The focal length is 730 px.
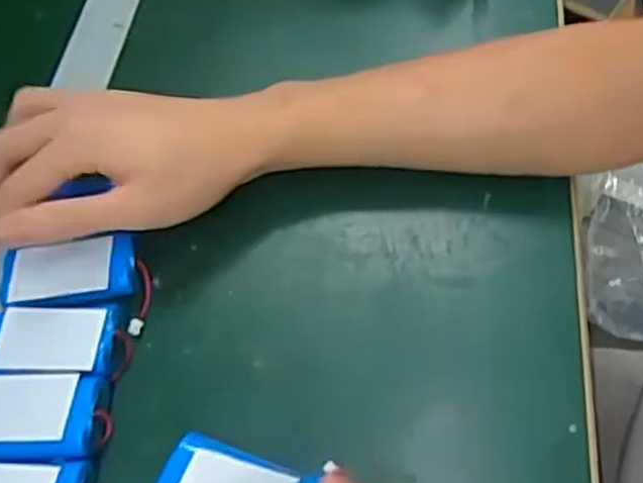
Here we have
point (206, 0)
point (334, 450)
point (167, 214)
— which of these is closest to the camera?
point (334, 450)

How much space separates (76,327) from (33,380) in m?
0.03

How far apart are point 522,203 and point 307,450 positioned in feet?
0.56

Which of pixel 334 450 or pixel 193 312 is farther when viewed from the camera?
pixel 193 312

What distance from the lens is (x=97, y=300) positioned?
1.360ft

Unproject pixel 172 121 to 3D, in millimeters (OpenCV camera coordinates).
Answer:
(-75, -64, 398)

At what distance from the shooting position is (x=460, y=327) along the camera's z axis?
1.275 feet

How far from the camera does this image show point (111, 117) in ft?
1.29

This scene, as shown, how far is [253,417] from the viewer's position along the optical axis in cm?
38.0

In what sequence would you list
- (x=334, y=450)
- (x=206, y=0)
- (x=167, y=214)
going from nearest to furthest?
(x=334, y=450) < (x=167, y=214) < (x=206, y=0)

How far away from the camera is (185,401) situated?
1.292 feet

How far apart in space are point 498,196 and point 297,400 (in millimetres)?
152

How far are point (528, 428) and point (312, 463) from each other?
10.4 centimetres

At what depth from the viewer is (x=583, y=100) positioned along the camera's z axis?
36.3 cm

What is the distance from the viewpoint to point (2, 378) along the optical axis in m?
0.40

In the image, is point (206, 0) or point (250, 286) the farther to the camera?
point (206, 0)

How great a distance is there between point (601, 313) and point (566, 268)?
53.4cm

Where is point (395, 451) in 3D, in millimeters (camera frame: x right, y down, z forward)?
(38, 98, 361)

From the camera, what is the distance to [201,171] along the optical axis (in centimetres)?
39.8

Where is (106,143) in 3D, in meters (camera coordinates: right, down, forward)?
(-0.105, -0.051, 0.393)

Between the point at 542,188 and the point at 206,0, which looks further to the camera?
the point at 206,0

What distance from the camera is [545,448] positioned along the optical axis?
0.35 metres

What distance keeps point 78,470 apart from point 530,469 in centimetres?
20.8
